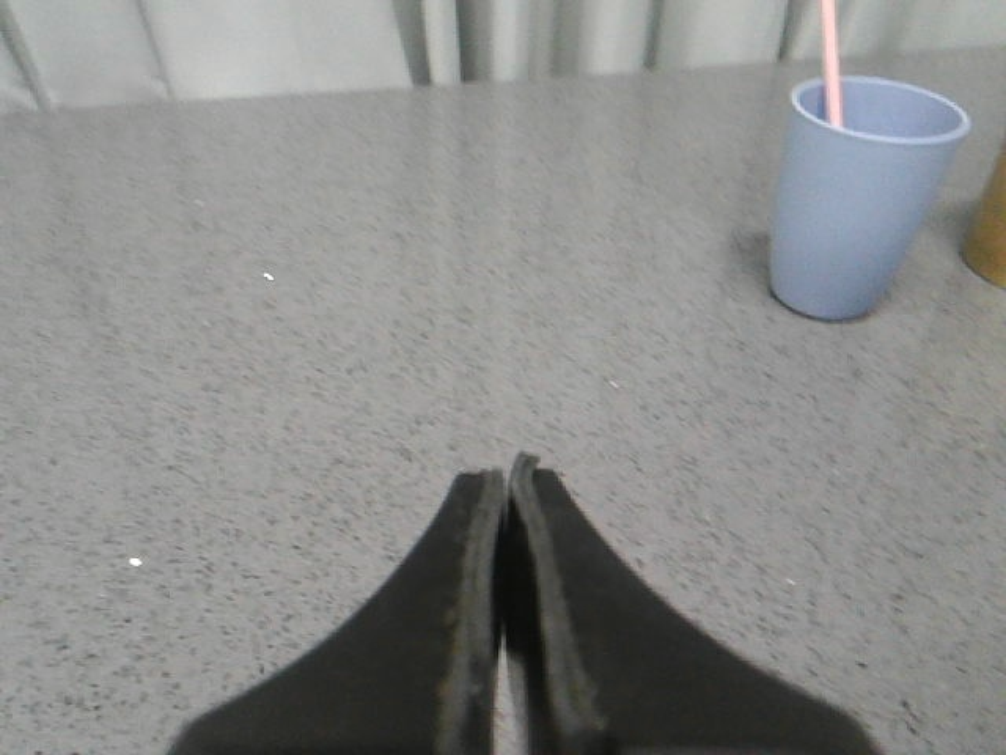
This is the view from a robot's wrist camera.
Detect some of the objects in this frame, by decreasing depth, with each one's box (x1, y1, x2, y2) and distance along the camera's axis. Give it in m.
pink straw: [821, 0, 843, 127]; 0.382 m
light blue cup: [770, 77, 970, 319]; 0.356 m

